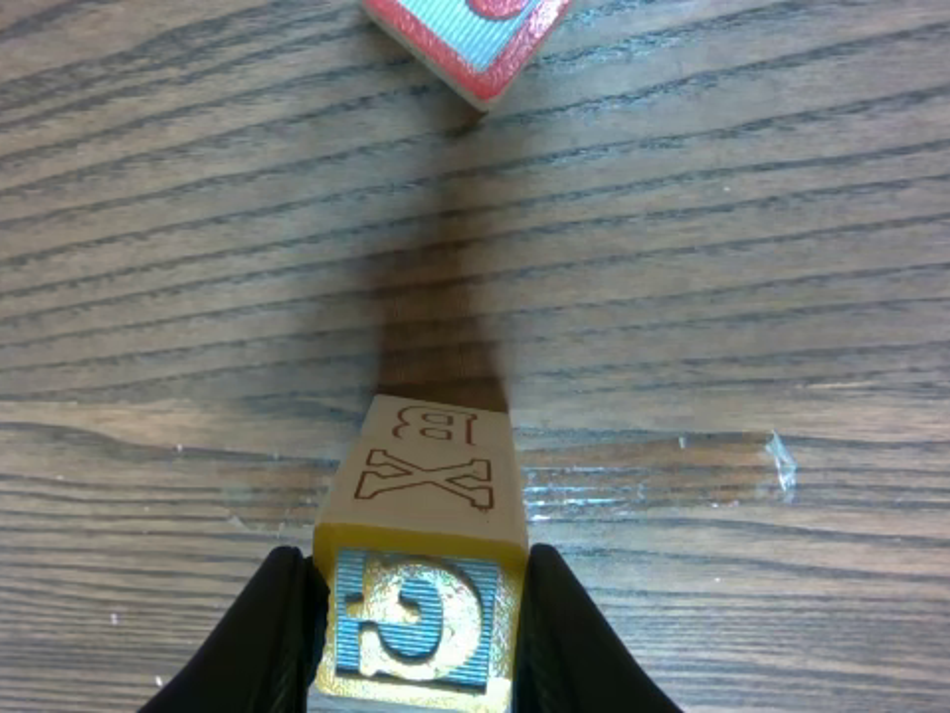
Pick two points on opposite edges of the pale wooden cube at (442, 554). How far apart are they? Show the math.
Real size ≈ 2.9 cm
Edge pixels: (316, 540), (522, 564)
Size in pixels = sqrt((522 - 316)^2 + (564 - 540)^2) = 207 px
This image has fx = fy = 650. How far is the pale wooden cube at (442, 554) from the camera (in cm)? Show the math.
Distance from the camera = focal length * real size / size in pixels = 650 * 2.9 / 207 = 9.1 cm
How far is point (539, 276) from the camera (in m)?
0.134
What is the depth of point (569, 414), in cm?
14.2
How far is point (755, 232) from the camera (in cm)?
12.6
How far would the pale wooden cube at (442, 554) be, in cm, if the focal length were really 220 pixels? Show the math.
Distance from the camera = focal length * real size / size in pixels = 220 * 2.9 / 207 = 3.1 cm
